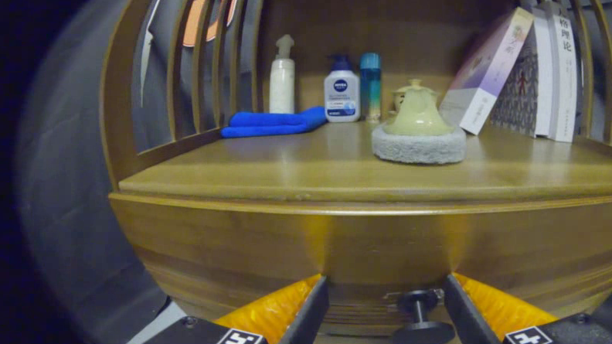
(1) Estimate how far from the lens the white spray bottle at (282,77) is. I need it in centimetres. A rough figure will do. Reply in plain English.
Solution: The camera's distance to the white spray bottle at (282,77) comes out to 42 cm.
(2) Estimate how far from the lens the pale handle at (419,130) is. I need it in centimetres. A rough figure will do. Reply in plain English.
Solution: The camera's distance to the pale handle at (419,130) comes out to 15 cm.
(3) Estimate how far from the lens the pump bottle at (341,91) is. I need it in centimetres. A rough figure will do. Reply in plain English.
Solution: The camera's distance to the pump bottle at (341,91) comes out to 40 cm.
